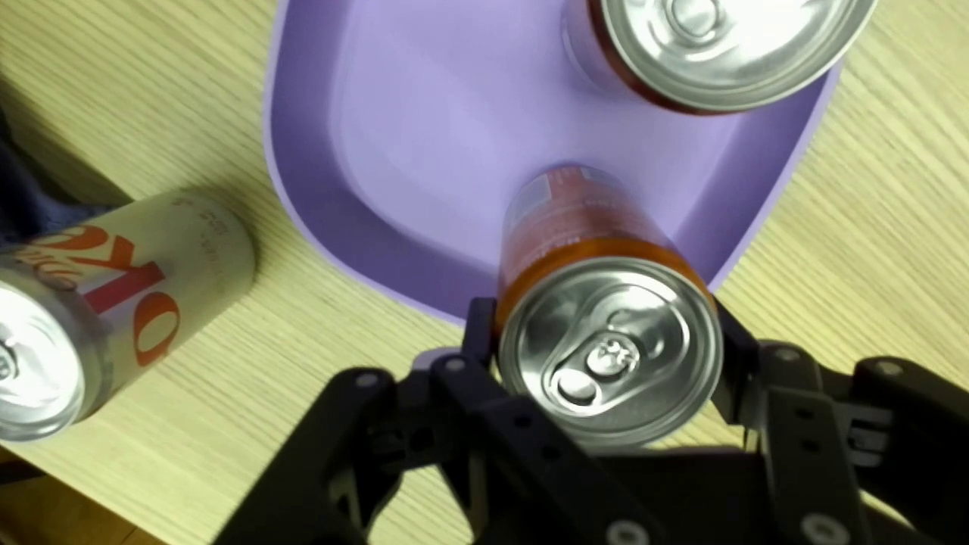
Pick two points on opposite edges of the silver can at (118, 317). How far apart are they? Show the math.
Physical size ≈ 5.3 cm
Edges: (83, 223), (140, 376)
Apparent size = √((140 − 83)² + (376 − 223)²) = 163 px
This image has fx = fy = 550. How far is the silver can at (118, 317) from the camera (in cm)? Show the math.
Distance = focal length × physical size ÷ apparent size = 550 × 5.3 ÷ 163 = 17.9 cm
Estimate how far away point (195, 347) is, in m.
0.262
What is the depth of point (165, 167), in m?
0.236
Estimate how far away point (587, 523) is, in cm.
7.2
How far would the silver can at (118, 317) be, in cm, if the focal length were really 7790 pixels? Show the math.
Distance = focal length × physical size ÷ apparent size = 7790 × 5.3 ÷ 163 = 253.3 cm
